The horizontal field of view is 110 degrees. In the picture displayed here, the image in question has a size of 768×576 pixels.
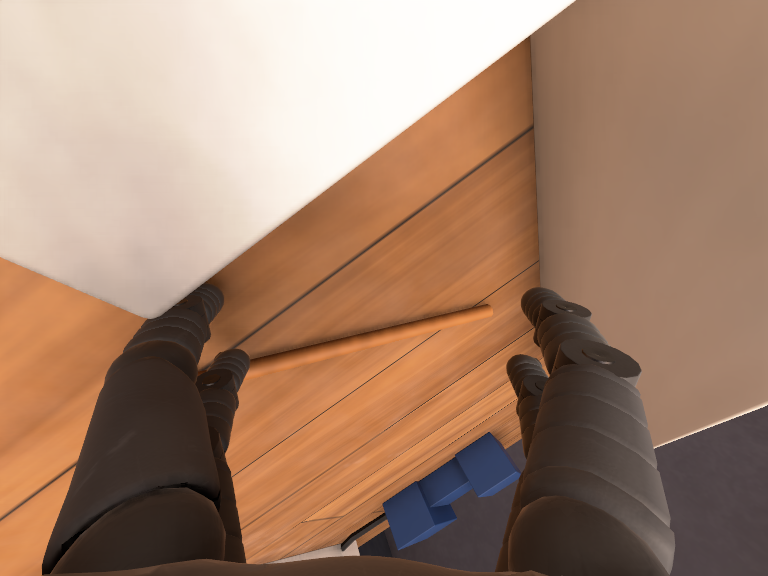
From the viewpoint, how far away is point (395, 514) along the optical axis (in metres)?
0.563

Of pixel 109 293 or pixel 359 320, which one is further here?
pixel 359 320

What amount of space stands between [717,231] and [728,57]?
0.194 ft

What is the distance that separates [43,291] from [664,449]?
251.7 cm

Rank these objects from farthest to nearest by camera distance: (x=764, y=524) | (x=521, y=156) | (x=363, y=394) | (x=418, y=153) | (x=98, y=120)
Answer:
(x=764, y=524) → (x=363, y=394) → (x=521, y=156) → (x=418, y=153) → (x=98, y=120)

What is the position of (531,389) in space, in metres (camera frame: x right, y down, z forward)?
(0.062, 0.042, 0.113)

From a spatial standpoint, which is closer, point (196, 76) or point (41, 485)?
point (196, 76)

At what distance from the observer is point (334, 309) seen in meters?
0.172

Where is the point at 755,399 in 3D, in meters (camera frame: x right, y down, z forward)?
(0.182, 0.055, 0.133)

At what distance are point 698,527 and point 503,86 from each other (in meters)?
2.426

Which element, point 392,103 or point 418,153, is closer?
point 392,103

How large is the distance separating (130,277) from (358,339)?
0.155m

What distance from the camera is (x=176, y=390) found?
0.058 metres

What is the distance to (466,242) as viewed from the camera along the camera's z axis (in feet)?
0.599

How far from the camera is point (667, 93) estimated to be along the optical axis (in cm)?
8.9

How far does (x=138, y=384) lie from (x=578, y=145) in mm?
184

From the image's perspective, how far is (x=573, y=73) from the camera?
0.110 m

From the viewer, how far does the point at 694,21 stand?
0.244 ft

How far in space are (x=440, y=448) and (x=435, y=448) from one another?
0.020m

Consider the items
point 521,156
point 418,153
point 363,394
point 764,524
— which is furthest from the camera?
point 764,524

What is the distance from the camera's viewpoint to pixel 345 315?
7.05 inches

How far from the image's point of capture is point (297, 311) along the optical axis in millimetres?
161

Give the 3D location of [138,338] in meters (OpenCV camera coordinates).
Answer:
(-0.070, 0.014, 0.077)
